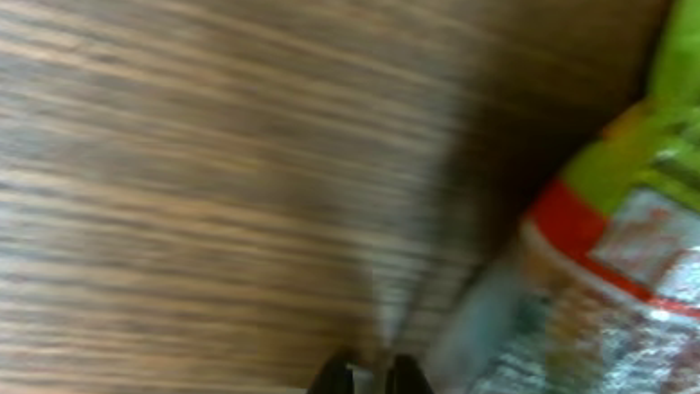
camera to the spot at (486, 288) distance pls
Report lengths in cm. It's 9.7 cm away.
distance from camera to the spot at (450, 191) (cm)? Estimated at 9.4 cm.
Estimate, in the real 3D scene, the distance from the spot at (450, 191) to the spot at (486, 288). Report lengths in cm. Around 1.8 cm, point to point.
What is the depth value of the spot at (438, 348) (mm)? Maybe 104 mm.
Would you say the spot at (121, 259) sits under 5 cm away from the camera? No.
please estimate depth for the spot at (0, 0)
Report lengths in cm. About 7.0 cm.
